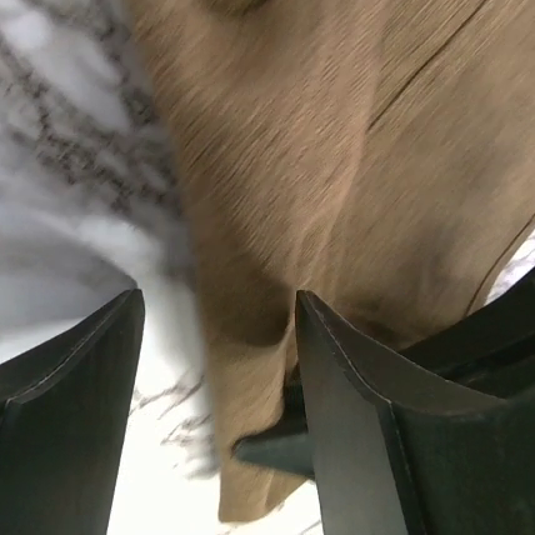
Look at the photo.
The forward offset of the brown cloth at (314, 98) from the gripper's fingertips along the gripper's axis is 2.5 centimetres.
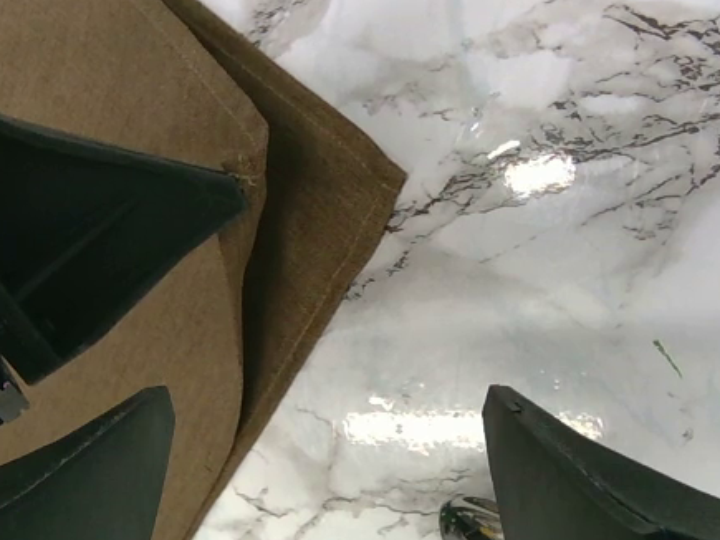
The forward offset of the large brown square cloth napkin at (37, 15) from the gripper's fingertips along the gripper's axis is 23.7 centimetres.
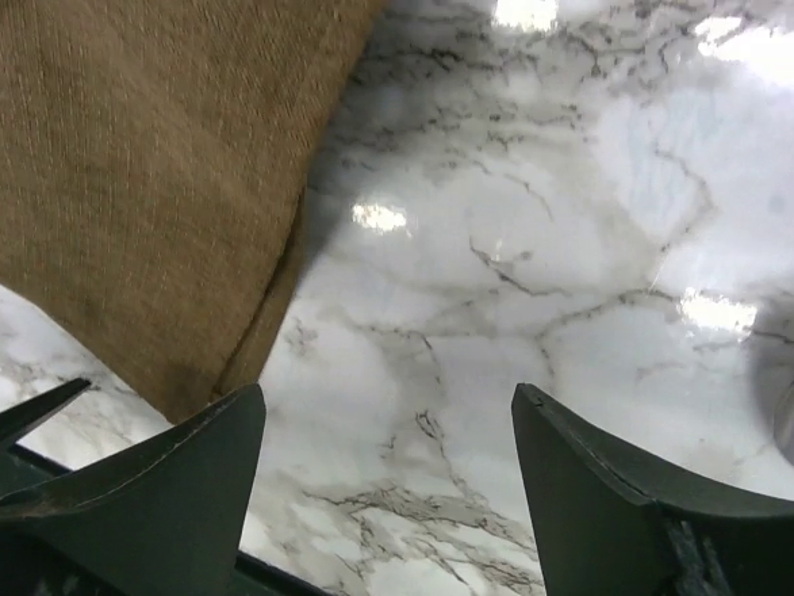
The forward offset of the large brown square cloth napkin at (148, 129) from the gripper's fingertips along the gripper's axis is 7.0 centimetres.
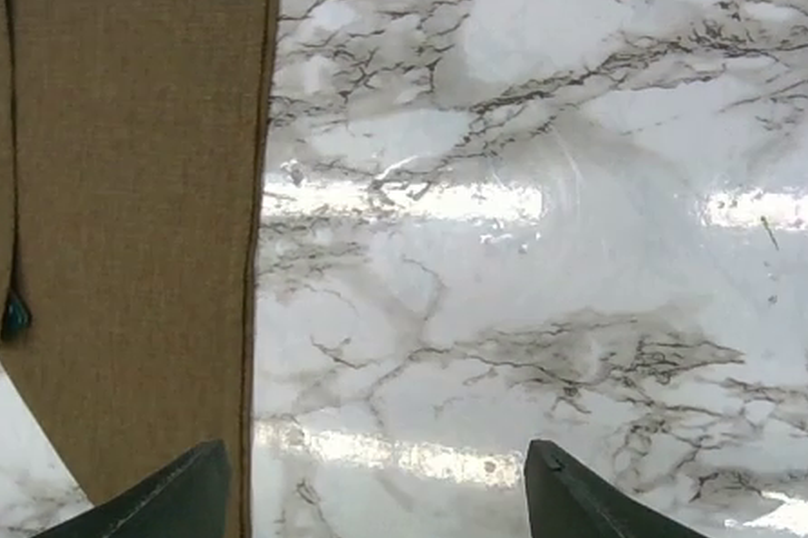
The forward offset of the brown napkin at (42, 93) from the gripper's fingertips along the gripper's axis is 27.3 centimetres.
